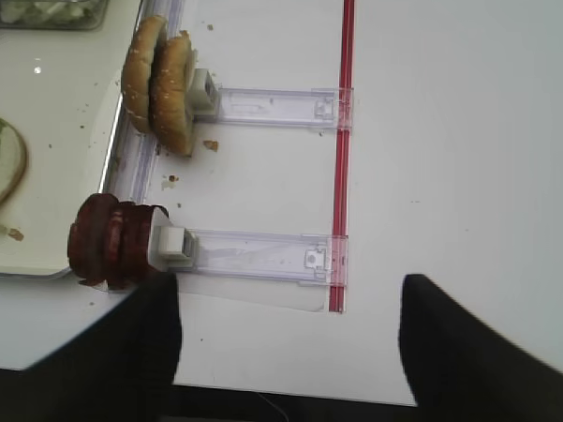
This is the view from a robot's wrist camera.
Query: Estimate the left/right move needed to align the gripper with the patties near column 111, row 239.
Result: 12 centimetres left
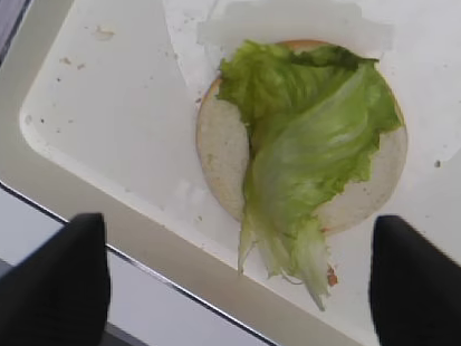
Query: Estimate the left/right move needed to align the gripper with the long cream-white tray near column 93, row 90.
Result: 7 centimetres left
